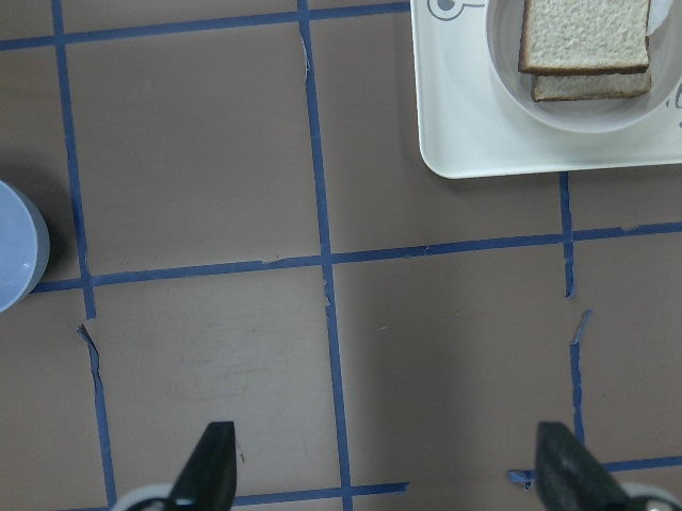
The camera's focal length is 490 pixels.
Query: Tool tip moves 19 centimetres along its heading. Still short of the bread afterwards? Write 1 for yes and 0 for no.
Result: 1
Query: How far does the bread sit to either side of the jaws? Use centimetres. Just the number. Use signs: + is left.
Result: -20.0
Query: Determine, in the wrist camera frame, whether the TCP must shift up or down to point straight at the bread.
Result: up
